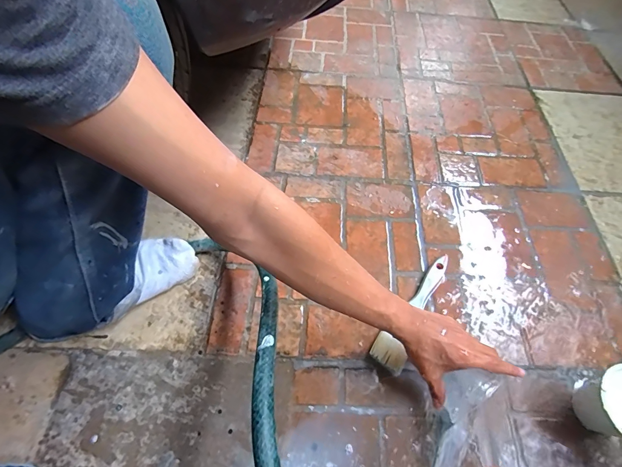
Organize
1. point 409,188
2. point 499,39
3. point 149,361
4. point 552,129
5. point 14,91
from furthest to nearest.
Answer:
point 499,39 → point 552,129 → point 409,188 → point 149,361 → point 14,91

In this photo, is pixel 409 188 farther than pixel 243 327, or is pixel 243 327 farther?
pixel 409 188

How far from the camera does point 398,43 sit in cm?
87.0

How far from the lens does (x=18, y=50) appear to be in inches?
6.14

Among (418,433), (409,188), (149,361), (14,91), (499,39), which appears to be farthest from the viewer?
(499,39)

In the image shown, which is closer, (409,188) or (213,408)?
(213,408)

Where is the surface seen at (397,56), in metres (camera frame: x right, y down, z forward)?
(0.227, -0.462, 0.841)

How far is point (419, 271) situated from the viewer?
1.793ft

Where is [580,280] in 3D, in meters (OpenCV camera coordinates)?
(0.453, 0.079, 0.533)

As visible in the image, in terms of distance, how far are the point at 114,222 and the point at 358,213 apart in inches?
15.13

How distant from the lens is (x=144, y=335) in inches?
19.76

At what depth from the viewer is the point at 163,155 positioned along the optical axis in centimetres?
20.7

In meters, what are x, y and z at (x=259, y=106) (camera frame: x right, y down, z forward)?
(-0.112, -0.283, 0.742)

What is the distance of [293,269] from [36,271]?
26.7cm

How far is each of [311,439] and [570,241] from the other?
21.43 inches

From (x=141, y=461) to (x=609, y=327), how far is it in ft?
2.237

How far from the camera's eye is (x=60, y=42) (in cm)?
16.0

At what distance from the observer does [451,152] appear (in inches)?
26.47

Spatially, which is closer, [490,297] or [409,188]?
[490,297]

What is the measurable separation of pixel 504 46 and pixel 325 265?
3.115 ft

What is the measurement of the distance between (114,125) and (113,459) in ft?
1.402

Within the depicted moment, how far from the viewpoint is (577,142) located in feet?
2.278

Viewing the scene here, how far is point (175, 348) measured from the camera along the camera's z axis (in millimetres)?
492
